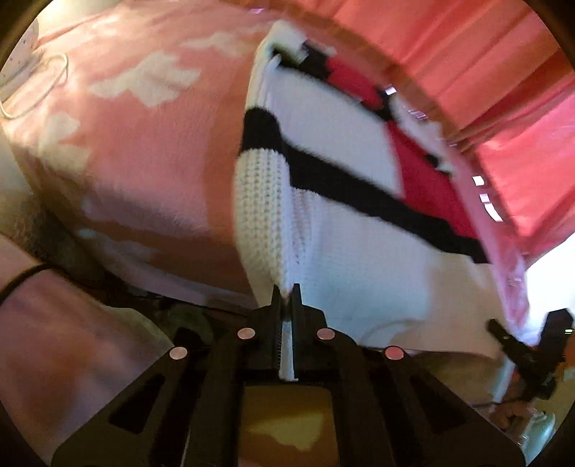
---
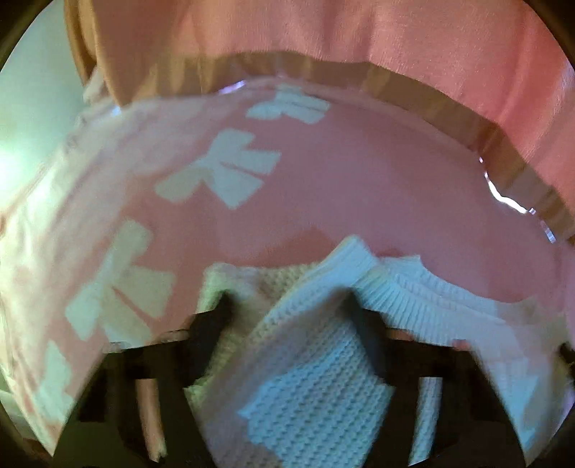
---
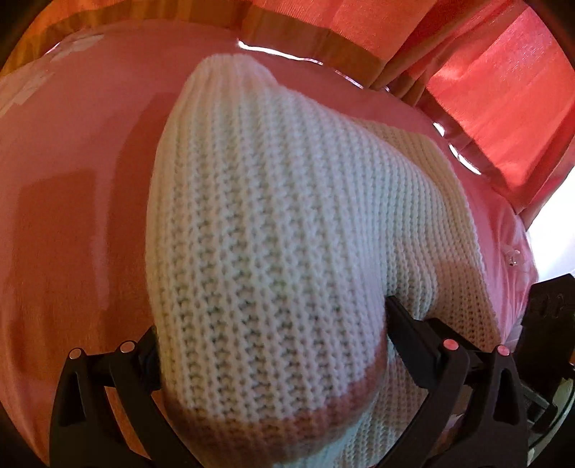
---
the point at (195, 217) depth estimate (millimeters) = 72
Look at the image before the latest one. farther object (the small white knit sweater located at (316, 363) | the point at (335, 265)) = point at (335, 265)
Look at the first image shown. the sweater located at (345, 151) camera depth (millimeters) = 227
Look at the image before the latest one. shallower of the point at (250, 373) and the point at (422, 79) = point at (250, 373)
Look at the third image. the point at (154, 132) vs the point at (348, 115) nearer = point at (154, 132)
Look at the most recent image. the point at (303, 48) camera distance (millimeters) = 278
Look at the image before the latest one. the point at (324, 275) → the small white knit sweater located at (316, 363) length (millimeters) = 53
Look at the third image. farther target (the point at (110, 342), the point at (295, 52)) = point at (295, 52)
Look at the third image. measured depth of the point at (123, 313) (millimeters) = 94
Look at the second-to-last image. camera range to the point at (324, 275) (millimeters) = 131
